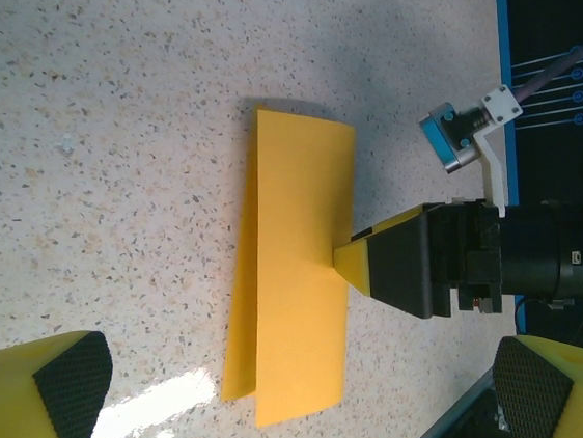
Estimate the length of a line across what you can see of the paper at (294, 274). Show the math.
Real size: about 19.7 cm
Edge pixels: (278, 420), (313, 118)
Size in pixels = sqrt((313 - 278)^2 + (420 - 118)^2) = 304 px
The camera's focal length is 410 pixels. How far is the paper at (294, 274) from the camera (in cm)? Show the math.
Distance from the camera = focal length * real size / size in pixels = 410 * 19.7 / 304 = 26.6 cm
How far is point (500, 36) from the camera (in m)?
0.681
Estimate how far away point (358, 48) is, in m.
0.361
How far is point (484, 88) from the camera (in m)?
0.595
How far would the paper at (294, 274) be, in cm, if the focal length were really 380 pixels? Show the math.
Distance from the camera = focal length * real size / size in pixels = 380 * 19.7 / 304 = 24.6 cm
